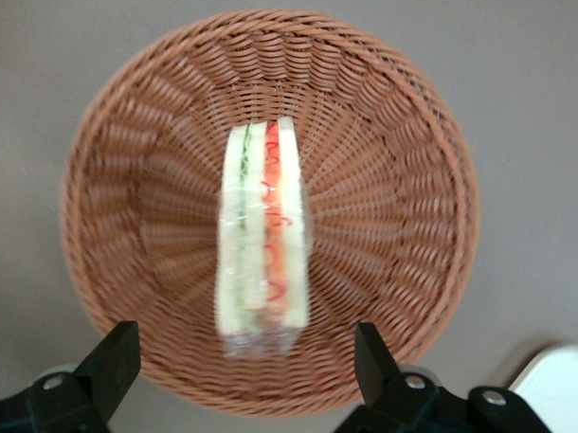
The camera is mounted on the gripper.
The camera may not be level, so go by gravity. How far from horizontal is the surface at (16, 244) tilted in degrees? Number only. 0
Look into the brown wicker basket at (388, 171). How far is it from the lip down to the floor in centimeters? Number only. 4.6
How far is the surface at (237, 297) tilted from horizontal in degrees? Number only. 21
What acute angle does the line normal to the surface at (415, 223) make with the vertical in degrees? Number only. 59
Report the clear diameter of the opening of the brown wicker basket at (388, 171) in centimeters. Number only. 27.4
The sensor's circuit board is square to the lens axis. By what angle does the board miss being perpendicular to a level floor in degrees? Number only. 79
